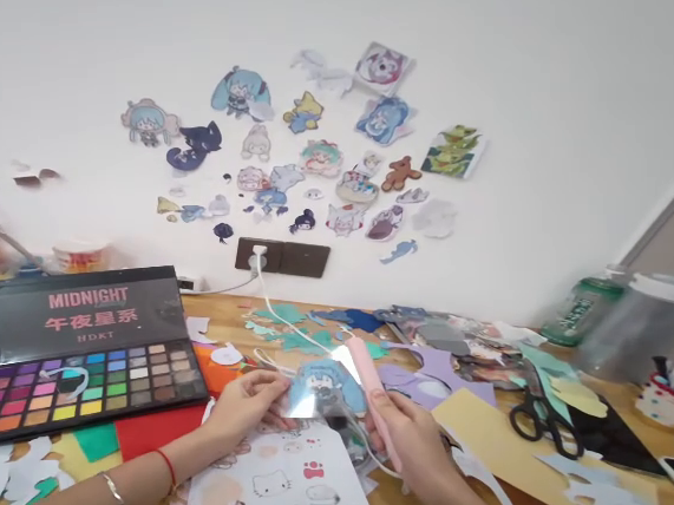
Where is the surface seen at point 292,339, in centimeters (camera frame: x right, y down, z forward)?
(-7.3, 19.3, 60.3)

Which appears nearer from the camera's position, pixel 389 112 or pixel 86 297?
pixel 86 297

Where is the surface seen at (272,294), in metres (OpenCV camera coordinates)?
(-0.132, 0.114, 0.740)

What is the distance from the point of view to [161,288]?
511 millimetres

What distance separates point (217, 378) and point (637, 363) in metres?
0.68

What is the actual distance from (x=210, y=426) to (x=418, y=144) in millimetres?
604

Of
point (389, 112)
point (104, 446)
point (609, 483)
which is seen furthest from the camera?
point (389, 112)

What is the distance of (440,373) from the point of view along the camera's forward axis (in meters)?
0.57

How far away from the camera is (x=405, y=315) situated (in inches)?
29.08

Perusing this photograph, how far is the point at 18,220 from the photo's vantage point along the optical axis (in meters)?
0.56

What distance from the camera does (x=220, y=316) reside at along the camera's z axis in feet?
2.05

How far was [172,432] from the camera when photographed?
1.094 ft

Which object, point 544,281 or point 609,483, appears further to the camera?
point 544,281

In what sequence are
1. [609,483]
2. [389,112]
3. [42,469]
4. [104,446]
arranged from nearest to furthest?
[42,469]
[104,446]
[609,483]
[389,112]

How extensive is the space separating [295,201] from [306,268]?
17.0 cm

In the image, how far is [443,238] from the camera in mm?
730

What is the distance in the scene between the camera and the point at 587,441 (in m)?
0.64

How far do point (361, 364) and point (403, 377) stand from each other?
0.568 ft

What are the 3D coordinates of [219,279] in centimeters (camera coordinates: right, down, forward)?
(-23.3, 7.0, 70.7)

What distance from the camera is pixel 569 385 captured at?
617 millimetres

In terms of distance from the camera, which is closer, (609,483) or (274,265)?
(609,483)

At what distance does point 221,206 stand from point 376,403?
1.593ft

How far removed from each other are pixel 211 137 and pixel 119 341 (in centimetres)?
43.6
